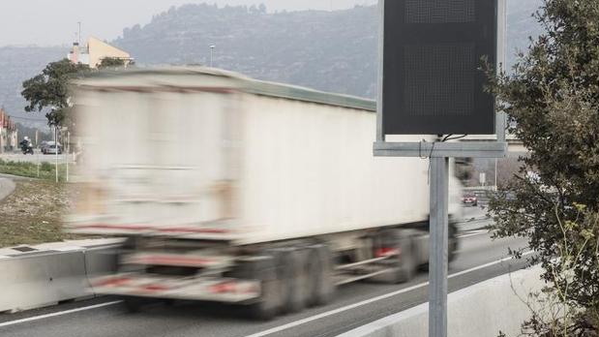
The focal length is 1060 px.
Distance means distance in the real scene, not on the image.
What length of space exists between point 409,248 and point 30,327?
8.20 m

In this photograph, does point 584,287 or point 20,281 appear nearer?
point 584,287

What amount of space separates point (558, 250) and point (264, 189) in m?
7.21

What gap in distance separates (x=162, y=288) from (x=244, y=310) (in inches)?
66.2

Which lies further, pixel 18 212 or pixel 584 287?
pixel 18 212

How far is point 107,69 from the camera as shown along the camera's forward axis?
14.5 m

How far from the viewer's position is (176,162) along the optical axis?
1394cm

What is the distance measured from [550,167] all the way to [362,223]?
10.4 m

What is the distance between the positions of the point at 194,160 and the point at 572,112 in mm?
7715

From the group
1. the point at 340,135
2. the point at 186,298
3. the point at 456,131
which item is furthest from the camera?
the point at 340,135

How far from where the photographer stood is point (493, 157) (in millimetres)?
7109

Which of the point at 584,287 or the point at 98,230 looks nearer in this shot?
the point at 584,287

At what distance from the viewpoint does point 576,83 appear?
7.19 metres

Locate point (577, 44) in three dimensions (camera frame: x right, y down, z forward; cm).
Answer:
(186, -83, 719)

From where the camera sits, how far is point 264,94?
14136 mm

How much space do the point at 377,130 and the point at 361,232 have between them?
34.7 feet

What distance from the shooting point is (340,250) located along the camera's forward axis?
16843 millimetres

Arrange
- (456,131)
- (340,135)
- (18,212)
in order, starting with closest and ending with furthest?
(456,131), (340,135), (18,212)

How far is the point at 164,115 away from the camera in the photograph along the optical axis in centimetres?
1411

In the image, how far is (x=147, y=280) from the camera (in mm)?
13958

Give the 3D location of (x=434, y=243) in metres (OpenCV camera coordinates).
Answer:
(0.90, 0.50, 7.10)

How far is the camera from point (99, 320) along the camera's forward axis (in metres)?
14.3

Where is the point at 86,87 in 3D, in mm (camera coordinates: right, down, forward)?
(-2939, -1116, 14626)
